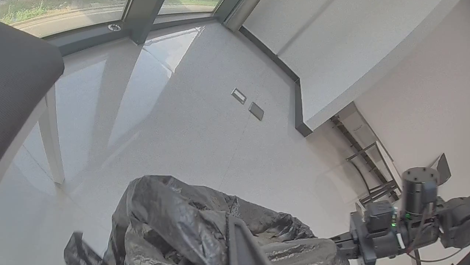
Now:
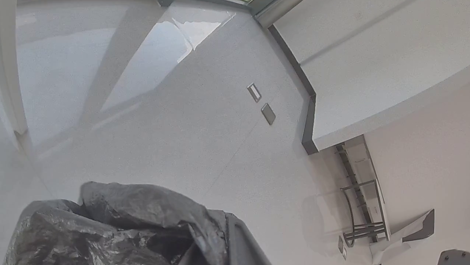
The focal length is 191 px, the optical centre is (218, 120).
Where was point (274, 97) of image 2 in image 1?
[259, 94]
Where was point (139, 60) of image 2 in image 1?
[132, 98]
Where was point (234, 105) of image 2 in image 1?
[222, 112]
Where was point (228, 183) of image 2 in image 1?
[233, 180]
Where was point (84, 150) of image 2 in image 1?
[111, 183]
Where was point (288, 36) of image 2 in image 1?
[259, 32]
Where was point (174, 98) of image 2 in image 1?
[169, 122]
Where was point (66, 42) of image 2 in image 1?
[69, 101]
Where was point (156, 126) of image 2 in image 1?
[161, 149]
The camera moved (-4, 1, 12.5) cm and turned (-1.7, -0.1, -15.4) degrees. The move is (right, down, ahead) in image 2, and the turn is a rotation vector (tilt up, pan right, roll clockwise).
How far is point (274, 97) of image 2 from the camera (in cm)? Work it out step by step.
In image 1: (259, 94)
Lens distortion: small
With the camera's turn undone = (259, 94) rotated by (1.7, 0.1, 15.4) degrees = (266, 100)
Disparity in x = 266 - 274 = -8 px, too small to triangulate
Estimated depth: about 142.2 cm
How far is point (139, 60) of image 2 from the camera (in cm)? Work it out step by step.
In image 1: (132, 98)
Lens distortion: too large to triangulate
Estimated depth: about 64.7 cm
